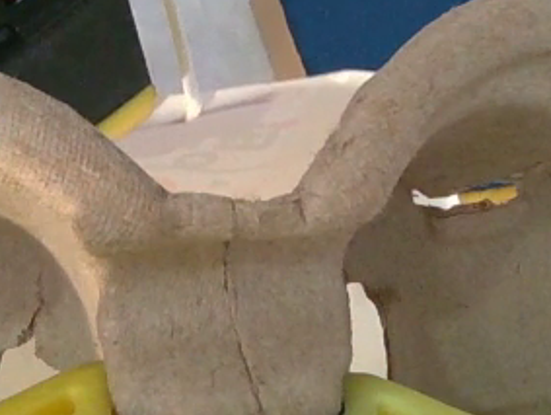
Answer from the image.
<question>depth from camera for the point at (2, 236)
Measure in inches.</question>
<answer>4.0</answer>
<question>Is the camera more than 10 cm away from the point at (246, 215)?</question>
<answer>No.</answer>
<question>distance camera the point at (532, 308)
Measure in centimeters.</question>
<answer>12.9</answer>
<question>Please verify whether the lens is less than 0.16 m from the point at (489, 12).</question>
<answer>Yes.</answer>
